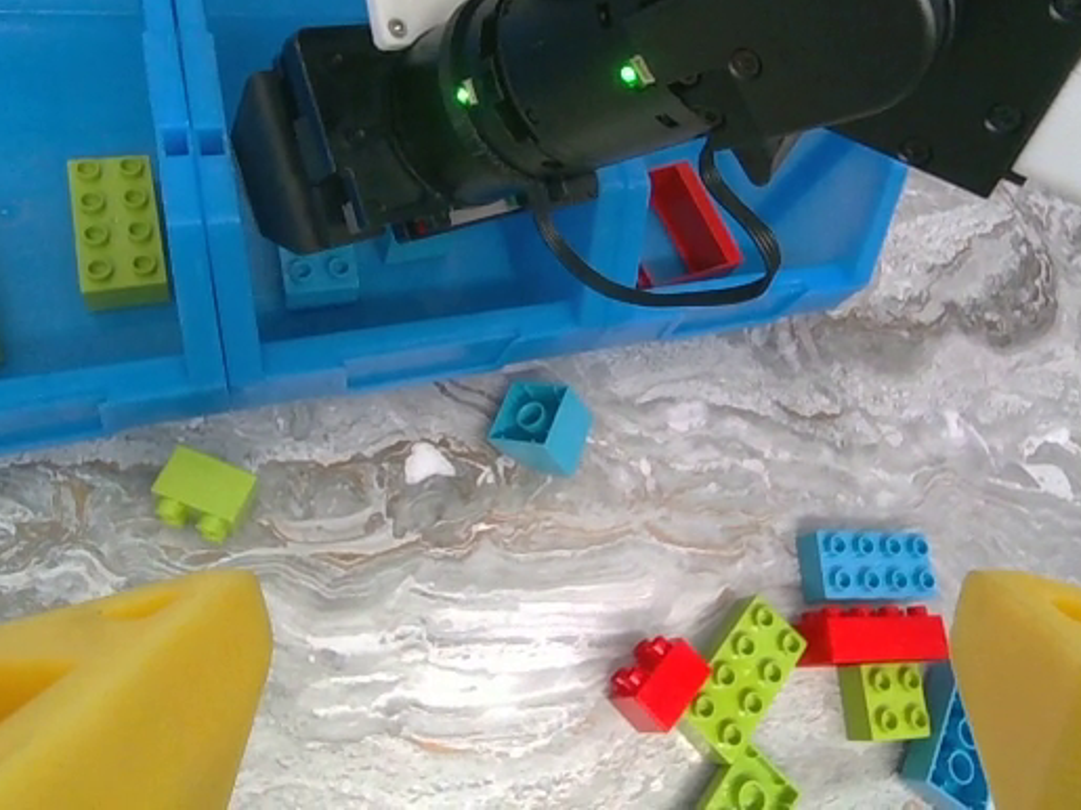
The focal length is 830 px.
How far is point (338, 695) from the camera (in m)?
0.315
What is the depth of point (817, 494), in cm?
42.4
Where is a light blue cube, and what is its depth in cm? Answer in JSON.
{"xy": [540, 424], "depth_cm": 36.8}
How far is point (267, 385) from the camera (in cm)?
30.8
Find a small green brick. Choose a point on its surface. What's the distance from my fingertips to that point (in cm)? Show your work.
Where the fingertips would meet: pixel (609, 617), depth: about 9.3 cm
Small green brick: pixel (202, 487), depth: about 30.1 cm
Forward = object depth - fingertip depth = 30.1 - 9.3 = 20.8 cm
Right of the fingertips: about -14.7 cm
Down from the fingertips: about 3.1 cm
Distance = sqrt(forward^2 + right^2 + down^2) = sqrt(20.8^2 + (-14.7)^2 + 3.1^2) = 25.7 cm
